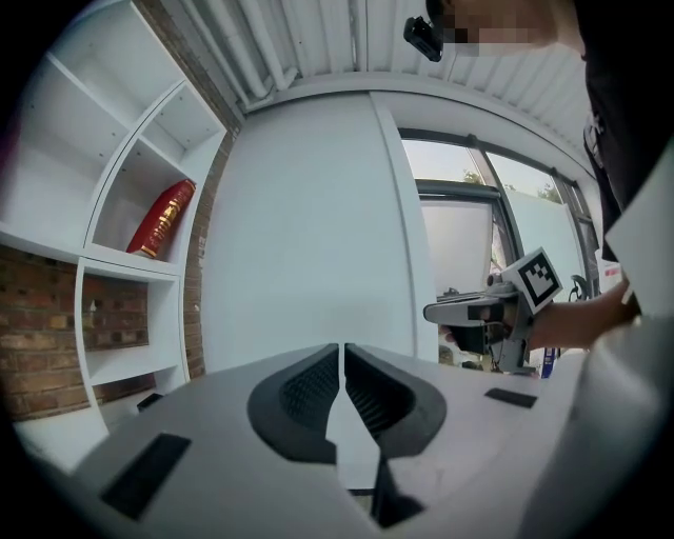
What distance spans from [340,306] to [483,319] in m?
0.527

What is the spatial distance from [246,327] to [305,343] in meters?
0.291

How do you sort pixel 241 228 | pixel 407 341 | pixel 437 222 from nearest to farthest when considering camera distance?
1. pixel 407 341
2. pixel 241 228
3. pixel 437 222

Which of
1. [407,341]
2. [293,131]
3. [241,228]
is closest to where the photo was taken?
[407,341]

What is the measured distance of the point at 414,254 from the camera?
629mm

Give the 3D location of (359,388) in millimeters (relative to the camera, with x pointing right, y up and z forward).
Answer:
(12, -73, 82)

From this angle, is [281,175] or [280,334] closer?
[280,334]

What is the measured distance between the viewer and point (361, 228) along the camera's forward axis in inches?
26.86

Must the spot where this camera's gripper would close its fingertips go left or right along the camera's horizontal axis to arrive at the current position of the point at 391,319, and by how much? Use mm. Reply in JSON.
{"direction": "right", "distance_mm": 198}

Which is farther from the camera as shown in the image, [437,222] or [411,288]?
[437,222]

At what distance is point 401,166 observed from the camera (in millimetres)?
710

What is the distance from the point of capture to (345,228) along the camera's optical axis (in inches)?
27.05

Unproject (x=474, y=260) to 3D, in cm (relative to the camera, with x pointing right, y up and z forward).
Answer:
(110.3, 6.6, 108.4)

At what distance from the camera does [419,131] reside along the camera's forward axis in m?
1.092

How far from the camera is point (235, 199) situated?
76.5cm

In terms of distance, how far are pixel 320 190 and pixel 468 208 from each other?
119.9 centimetres

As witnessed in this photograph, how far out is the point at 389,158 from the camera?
739 millimetres

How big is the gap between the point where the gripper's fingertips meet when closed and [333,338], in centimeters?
55.7

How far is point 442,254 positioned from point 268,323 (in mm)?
1235

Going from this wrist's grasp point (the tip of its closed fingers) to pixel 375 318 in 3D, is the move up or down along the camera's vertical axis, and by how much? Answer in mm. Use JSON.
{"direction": "down", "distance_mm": 148}

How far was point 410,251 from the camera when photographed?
0.633 m

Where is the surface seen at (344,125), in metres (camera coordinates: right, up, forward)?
(0.028, 0.902, 0.804)

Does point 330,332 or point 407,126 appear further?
point 407,126

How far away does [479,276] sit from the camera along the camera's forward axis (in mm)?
1090

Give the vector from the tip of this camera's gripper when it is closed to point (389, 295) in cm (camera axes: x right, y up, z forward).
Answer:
(19.1, -5.6, 51.8)

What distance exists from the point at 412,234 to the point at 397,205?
0.517 feet

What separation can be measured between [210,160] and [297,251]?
51.7cm
